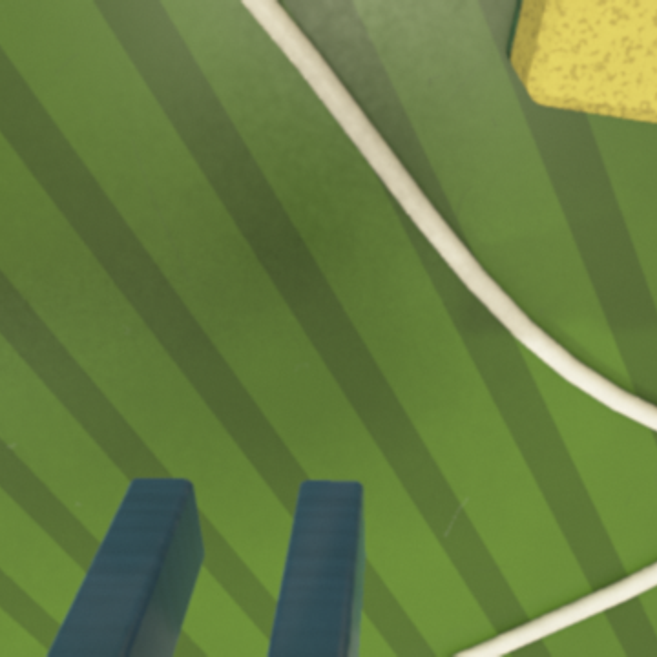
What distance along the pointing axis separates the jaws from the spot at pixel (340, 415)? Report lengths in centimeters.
5.9
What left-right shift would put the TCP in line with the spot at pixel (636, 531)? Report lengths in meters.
0.088 to the right
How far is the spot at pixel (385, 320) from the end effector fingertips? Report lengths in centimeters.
6.2
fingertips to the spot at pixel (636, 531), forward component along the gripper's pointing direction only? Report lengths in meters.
0.062
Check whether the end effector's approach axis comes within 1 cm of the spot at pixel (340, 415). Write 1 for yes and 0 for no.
0
